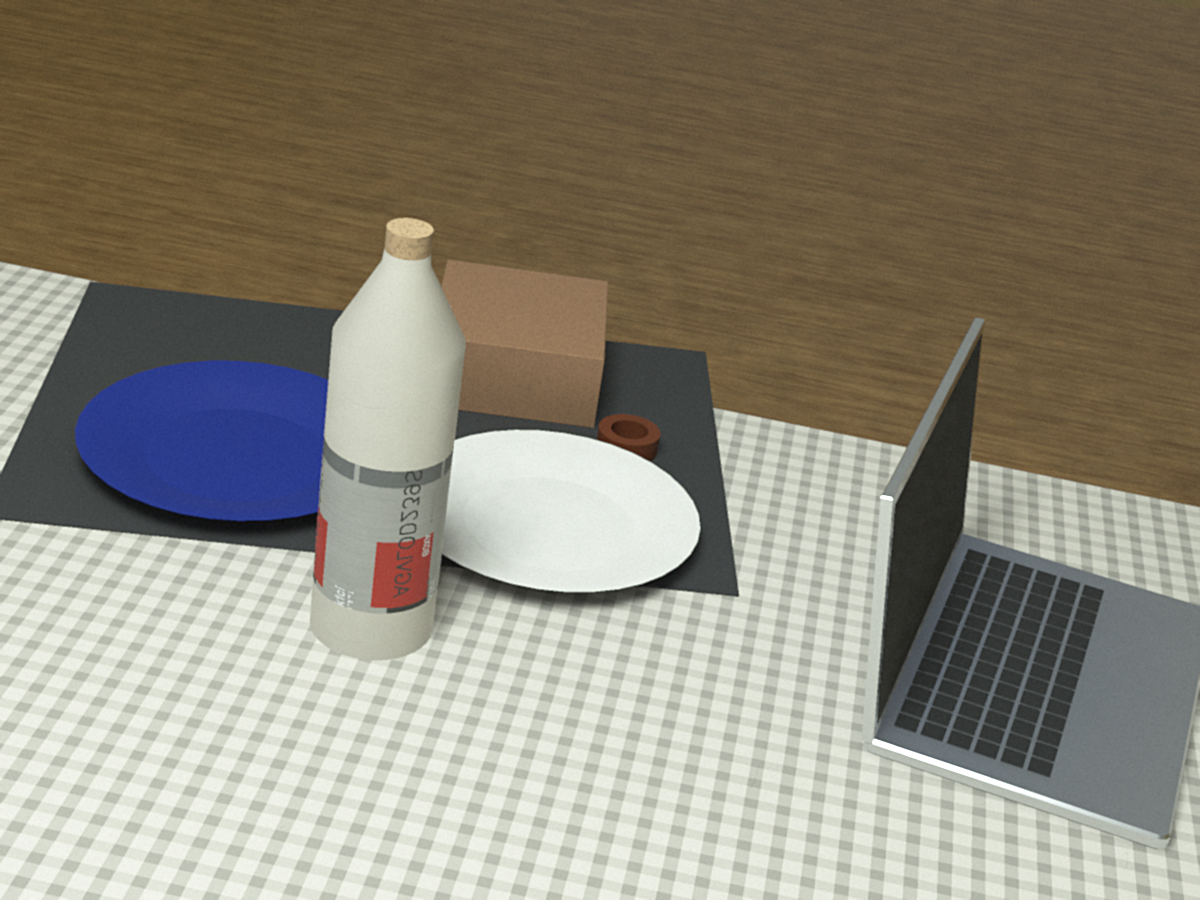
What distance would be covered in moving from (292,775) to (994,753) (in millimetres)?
480

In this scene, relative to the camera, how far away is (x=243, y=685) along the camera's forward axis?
136.2 centimetres

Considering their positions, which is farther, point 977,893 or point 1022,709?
point 1022,709

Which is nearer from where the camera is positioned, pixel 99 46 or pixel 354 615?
pixel 354 615

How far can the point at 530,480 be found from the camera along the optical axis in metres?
1.633

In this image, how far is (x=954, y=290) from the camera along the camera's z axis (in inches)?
150.19

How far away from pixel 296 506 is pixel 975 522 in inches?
22.32

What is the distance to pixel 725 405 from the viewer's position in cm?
328.9

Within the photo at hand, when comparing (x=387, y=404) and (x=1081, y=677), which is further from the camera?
(x=1081, y=677)

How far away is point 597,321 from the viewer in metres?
1.757

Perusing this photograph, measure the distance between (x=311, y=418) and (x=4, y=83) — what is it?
105.30 inches

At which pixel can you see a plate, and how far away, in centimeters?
(211, 439), 162.0 centimeters

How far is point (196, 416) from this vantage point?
1.648m

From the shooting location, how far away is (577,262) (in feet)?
12.109

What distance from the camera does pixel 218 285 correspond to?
3412 millimetres

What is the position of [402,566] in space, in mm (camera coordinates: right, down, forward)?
(-135, 79, 1372)

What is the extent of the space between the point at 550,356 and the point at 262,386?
243 mm

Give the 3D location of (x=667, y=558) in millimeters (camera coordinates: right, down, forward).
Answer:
(52, 83, 1538)
